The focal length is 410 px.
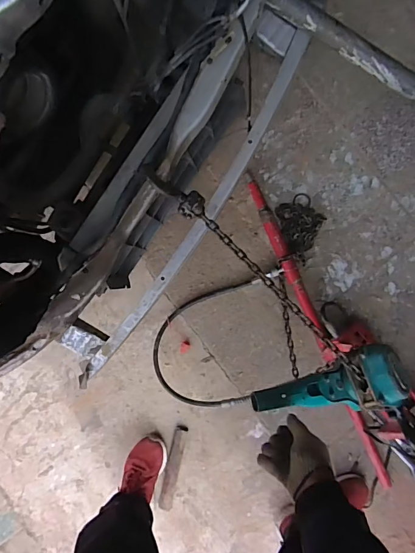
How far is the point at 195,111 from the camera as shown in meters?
0.727

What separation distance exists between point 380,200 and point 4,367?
1055mm

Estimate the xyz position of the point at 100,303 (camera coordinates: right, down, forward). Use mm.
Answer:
(-324, 82, 1252)

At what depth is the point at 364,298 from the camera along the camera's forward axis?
117.4 cm

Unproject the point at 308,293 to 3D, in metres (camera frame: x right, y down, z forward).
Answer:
(0.289, 0.049, 1.178)

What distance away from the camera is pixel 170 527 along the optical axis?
126.3 centimetres

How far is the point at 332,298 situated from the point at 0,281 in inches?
33.93

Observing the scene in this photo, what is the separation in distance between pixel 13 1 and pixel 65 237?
61.4 cm

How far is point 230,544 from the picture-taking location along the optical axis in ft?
4.067

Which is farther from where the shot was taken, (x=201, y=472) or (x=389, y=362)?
(x=201, y=472)

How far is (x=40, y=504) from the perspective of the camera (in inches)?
53.61

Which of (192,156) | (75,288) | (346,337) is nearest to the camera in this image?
(75,288)

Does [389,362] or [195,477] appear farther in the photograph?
[195,477]

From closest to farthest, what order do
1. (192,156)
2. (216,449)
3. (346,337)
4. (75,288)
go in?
(75,288) < (192,156) < (346,337) < (216,449)

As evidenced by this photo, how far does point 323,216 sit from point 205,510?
942 millimetres

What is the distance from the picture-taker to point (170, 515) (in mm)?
1254

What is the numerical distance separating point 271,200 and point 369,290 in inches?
14.95

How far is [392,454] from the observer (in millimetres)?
1152

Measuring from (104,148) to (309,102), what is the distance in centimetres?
62.3

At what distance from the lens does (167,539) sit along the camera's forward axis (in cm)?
127.4

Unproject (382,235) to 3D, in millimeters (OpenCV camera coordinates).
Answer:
(502, -118, 1185)

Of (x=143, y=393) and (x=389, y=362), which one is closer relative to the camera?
(x=389, y=362)

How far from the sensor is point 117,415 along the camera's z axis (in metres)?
1.275
